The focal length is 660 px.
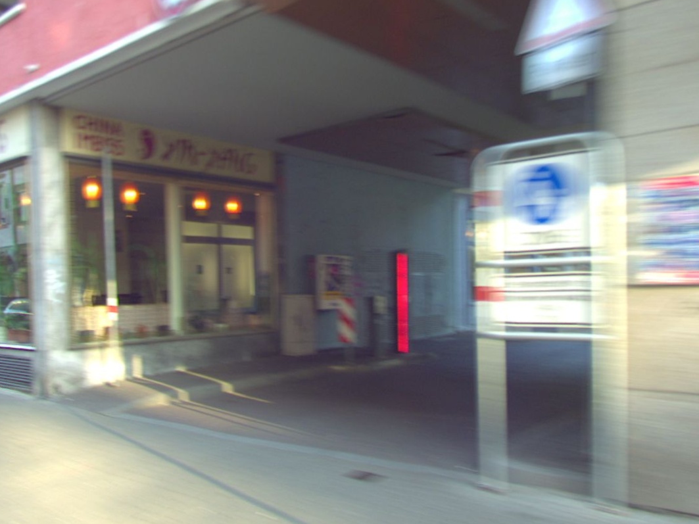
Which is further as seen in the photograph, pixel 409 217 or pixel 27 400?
pixel 409 217

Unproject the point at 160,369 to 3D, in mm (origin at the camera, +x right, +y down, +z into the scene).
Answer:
(-2849, 1579, 9615)

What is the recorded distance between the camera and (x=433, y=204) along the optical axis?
16607 mm

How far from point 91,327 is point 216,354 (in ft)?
7.20

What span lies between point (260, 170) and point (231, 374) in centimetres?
379

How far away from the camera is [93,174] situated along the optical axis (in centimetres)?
964

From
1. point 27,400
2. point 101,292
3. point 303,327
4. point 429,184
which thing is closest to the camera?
point 27,400

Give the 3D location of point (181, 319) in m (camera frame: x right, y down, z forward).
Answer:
(-2.62, 0.86, 10.04)

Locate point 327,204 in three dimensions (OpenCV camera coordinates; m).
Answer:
(-0.45, -1.10, 13.18)

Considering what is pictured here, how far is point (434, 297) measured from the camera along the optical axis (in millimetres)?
16514

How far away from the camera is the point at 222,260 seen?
52.2 ft

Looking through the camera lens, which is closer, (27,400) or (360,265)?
(27,400)

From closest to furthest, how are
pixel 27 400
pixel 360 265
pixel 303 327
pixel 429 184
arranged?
1. pixel 27 400
2. pixel 303 327
3. pixel 360 265
4. pixel 429 184

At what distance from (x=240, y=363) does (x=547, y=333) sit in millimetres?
9965

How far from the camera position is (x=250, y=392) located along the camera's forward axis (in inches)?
346

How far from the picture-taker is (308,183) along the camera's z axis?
41.7 ft

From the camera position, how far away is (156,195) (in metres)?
13.4

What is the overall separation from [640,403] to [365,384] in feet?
19.3

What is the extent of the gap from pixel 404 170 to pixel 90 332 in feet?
25.4

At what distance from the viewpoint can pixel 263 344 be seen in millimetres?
11497

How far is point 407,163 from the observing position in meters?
13.4

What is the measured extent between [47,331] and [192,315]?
276cm

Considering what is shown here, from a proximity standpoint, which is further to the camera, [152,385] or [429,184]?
[429,184]
